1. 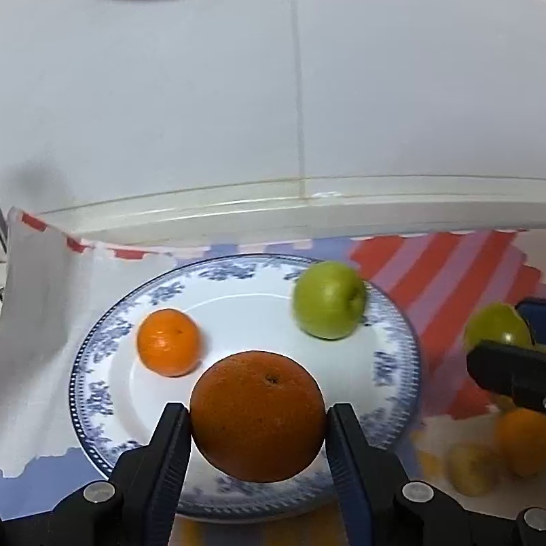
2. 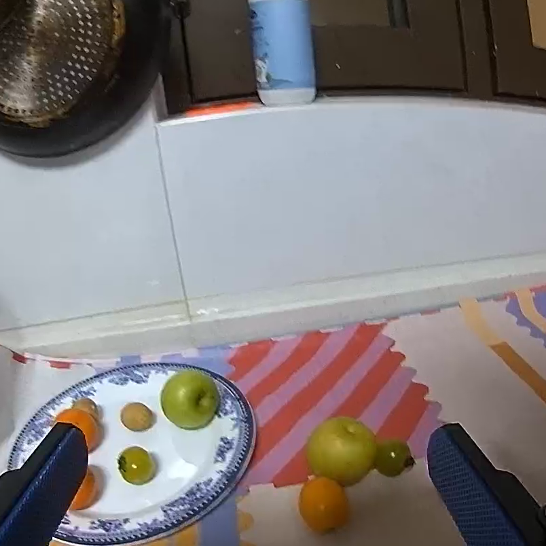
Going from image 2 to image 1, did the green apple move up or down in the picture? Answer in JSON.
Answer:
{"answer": "up"}
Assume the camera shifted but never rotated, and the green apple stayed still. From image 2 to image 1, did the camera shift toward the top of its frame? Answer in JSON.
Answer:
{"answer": "no"}
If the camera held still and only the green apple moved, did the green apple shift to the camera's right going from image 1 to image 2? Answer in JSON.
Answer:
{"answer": "no"}
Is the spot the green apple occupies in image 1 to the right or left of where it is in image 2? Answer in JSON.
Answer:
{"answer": "right"}
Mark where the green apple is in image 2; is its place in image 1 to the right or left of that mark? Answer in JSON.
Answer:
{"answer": "right"}
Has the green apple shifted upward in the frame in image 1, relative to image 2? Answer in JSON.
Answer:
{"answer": "yes"}
